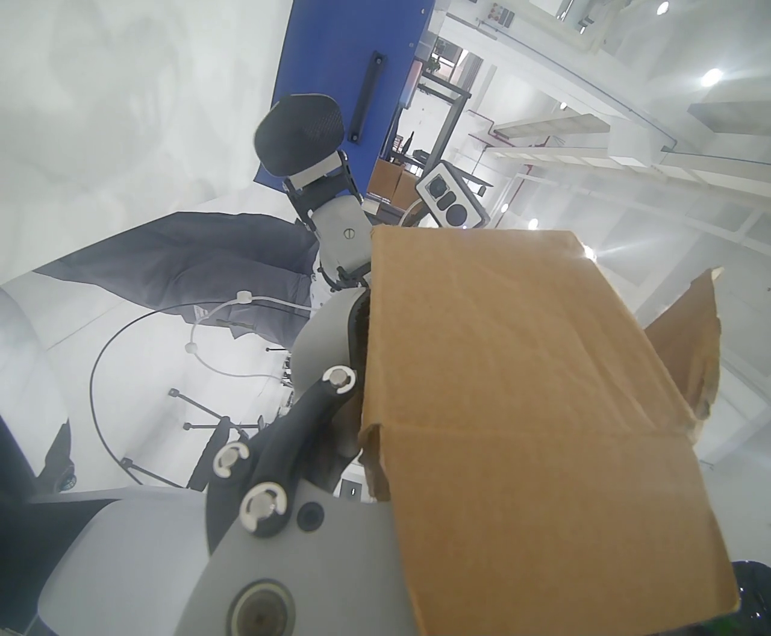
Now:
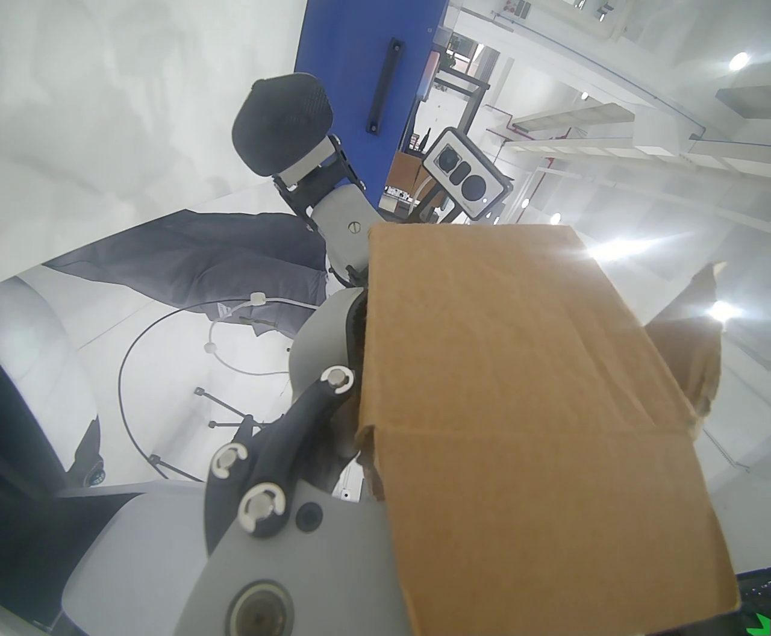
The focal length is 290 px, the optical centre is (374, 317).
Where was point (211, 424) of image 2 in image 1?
[185, 426]
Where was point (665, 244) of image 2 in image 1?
[636, 250]
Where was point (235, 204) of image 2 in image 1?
[215, 202]
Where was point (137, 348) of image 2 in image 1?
[109, 348]
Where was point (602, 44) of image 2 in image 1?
[581, 56]
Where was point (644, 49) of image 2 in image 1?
[621, 61]
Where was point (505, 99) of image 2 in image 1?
[487, 105]
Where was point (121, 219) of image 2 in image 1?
[98, 228]
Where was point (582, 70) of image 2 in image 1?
[561, 81]
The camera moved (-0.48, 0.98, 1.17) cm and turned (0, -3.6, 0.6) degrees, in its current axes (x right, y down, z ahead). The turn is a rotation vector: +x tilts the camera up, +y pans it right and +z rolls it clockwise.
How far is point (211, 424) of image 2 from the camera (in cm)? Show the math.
Match in image 1: (185, 426)
Lens distortion: small
Without the rotation = (185, 426) rotated by (0, 3.6, -0.6) degrees = (211, 424)
Disparity in x = 211 - 211 = 0 px, too small to triangulate
Estimated depth ≈ 220.4 cm
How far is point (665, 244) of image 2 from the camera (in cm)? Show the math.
Match in image 1: (636, 250)
Lens distortion: too large to triangulate
Estimated depth ≈ 439.7 cm
